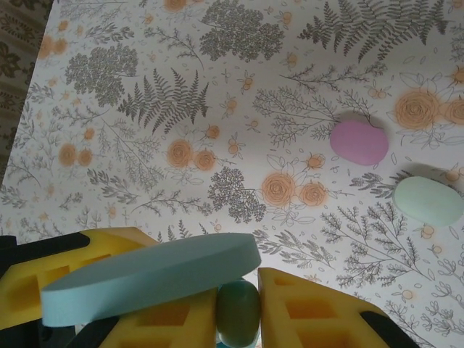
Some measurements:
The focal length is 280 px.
the shut pink case seen at (359, 141) - width ... 6.0 cm
the shut mint case seen at (430, 201) camera depth ... 26.9 cm
dist the shut pink case seen at (359, 141) to the shut mint case seen at (430, 201) ... 8.7 cm
camera-to-shut pink case seen at (359, 141) distance ... 29.6 cm
